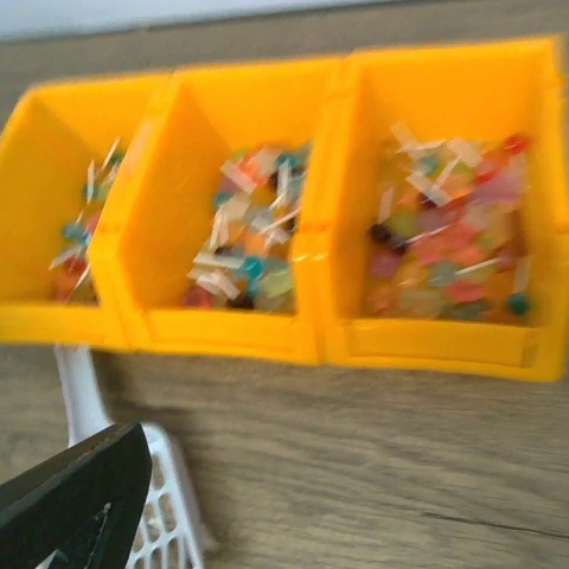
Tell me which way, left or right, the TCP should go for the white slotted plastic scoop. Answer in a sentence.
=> With the gripper as reference, the white slotted plastic scoop sits to the left.
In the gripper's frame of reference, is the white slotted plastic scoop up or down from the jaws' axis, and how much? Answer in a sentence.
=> In the gripper's frame, the white slotted plastic scoop sits relative to its pointing line, up or down, at 165 mm down.
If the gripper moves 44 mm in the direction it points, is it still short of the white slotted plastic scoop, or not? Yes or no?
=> Yes
